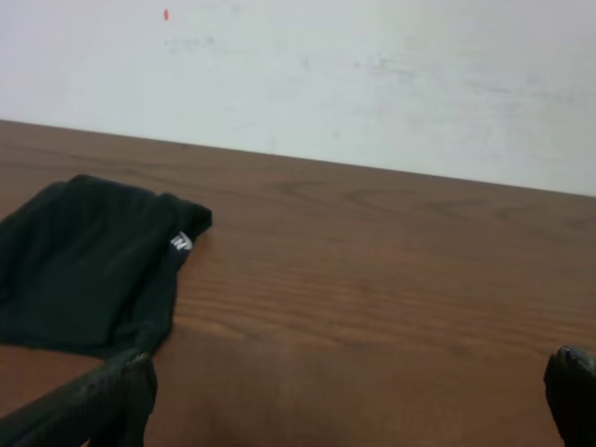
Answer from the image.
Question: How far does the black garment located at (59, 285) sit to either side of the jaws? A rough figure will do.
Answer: left by 8 in

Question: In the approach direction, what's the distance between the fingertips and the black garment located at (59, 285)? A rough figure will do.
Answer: 7 in

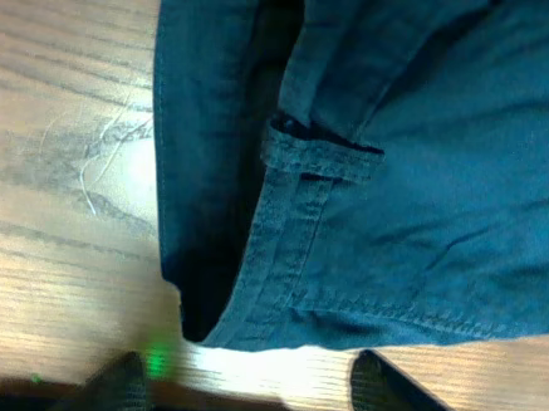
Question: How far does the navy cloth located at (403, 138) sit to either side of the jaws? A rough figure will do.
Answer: right by 3 in

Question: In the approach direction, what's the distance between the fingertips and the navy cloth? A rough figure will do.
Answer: 5 in

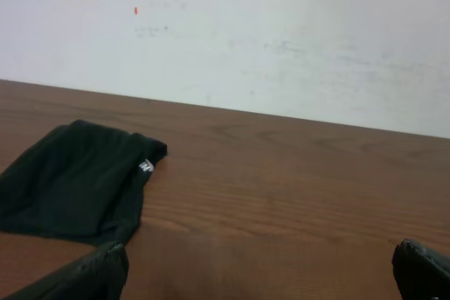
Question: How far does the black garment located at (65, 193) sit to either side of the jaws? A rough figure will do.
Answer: left by 8 in

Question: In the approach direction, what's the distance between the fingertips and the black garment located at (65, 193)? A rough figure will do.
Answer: 7 in

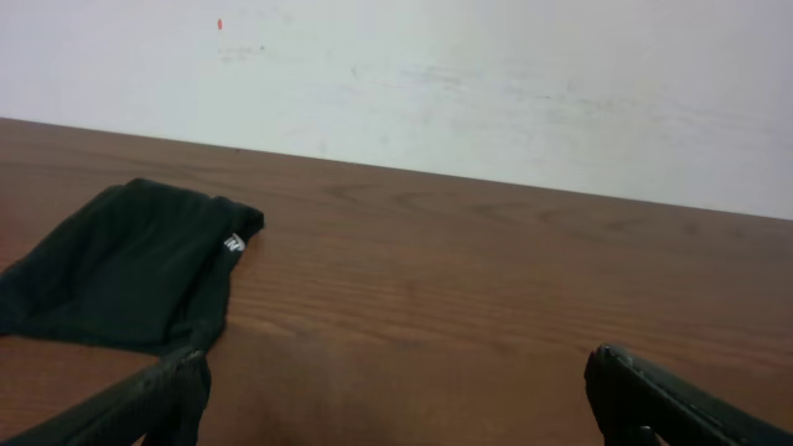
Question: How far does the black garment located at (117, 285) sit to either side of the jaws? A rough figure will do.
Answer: left by 8 in

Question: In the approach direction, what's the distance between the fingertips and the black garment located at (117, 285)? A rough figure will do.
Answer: 7 in

